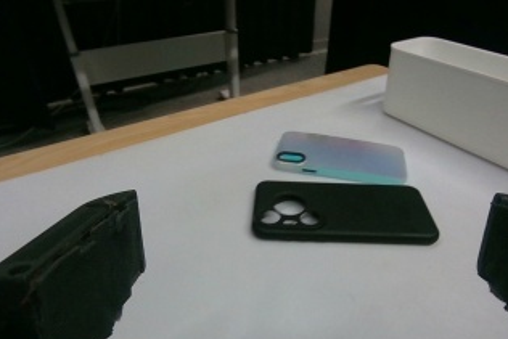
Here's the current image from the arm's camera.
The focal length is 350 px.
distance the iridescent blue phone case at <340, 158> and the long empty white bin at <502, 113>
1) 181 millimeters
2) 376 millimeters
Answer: 1
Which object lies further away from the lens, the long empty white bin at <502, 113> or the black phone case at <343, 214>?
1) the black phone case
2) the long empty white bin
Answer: 2
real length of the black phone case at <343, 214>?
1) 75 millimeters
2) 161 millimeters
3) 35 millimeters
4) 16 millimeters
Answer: 2
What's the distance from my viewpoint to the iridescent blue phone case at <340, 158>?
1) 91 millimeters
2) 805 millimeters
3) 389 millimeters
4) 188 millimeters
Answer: 3
